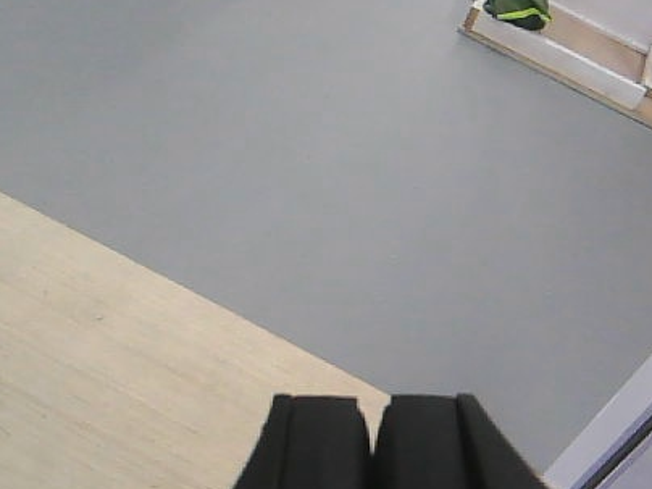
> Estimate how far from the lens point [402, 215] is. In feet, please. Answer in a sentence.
From the lens, point [402, 215] is about 5.8 feet away.
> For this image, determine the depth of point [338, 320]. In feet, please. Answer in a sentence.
The distance from the camera to point [338, 320] is 4.8 feet.
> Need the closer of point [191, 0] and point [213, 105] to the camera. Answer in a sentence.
In this photo, of point [191, 0] and point [213, 105], the one closer to the camera is point [213, 105].
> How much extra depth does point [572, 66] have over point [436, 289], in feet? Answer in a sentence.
How much farther point [572, 66] is than point [436, 289] from the camera: 2.8 feet.
